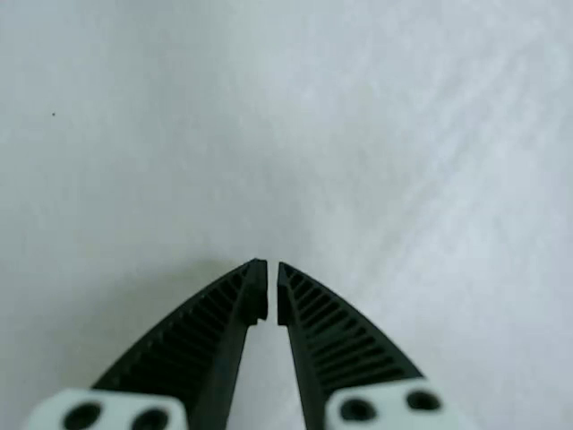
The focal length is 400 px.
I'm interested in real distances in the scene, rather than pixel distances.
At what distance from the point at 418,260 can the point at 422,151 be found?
1.44 inches

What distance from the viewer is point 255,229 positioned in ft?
0.460

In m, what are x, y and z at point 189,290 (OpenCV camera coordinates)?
(-0.034, 0.027, 0.140)

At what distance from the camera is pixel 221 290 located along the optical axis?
0.113m

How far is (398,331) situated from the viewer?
0.133 metres

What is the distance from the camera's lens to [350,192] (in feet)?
0.454

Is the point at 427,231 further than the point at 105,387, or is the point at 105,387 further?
the point at 427,231

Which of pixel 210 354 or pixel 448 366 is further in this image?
pixel 448 366

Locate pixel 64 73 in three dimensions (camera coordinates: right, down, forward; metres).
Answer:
(-0.083, -0.052, 0.151)

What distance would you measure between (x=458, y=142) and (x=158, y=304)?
0.117 m

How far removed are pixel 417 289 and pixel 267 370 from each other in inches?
2.24

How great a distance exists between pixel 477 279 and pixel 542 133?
0.053 metres

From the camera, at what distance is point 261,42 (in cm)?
14.6

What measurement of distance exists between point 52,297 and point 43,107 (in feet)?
0.230

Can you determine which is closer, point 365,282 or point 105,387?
point 105,387

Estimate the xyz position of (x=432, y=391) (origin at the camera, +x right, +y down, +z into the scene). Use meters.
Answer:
(0.027, 0.033, 0.075)

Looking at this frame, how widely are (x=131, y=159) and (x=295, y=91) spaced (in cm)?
6.4

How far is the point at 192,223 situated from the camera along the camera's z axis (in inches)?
5.60

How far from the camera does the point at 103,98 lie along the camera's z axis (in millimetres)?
149

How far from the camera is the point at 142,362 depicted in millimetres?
88

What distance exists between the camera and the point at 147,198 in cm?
14.4
